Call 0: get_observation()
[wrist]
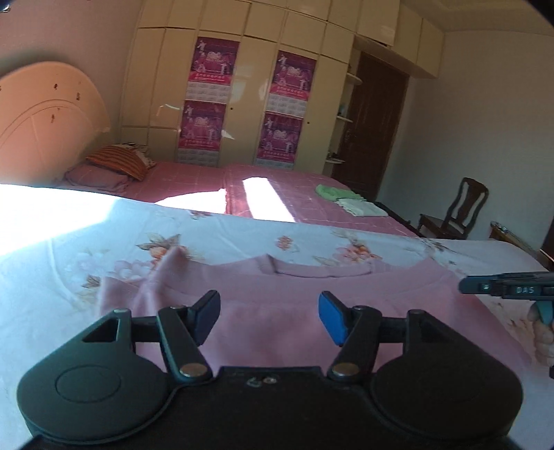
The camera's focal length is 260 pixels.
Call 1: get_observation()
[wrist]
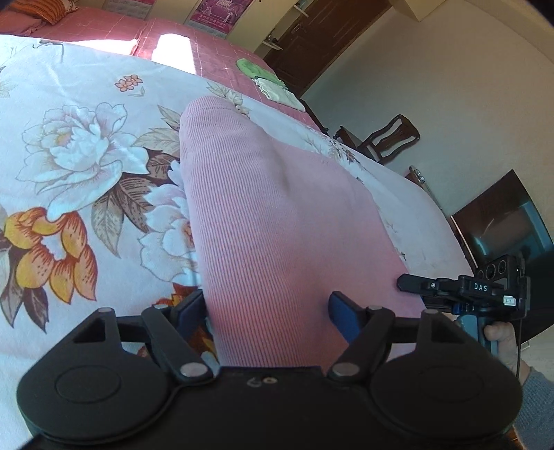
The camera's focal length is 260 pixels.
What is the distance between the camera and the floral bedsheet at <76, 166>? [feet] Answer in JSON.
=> {"answer_ft": 0.4}
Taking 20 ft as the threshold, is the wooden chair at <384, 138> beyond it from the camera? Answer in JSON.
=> {"answer": false}
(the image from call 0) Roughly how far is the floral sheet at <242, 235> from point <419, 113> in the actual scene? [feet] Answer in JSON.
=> {"answer_ft": 11.2}
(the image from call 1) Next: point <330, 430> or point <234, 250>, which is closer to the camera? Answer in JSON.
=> {"answer": "point <330, 430>"}
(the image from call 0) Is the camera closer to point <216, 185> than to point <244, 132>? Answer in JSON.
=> {"answer": true}
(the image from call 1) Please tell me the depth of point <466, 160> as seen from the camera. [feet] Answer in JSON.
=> {"answer_ft": 5.6}
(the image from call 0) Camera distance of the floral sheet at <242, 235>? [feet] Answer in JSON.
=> {"answer_ft": 1.2}
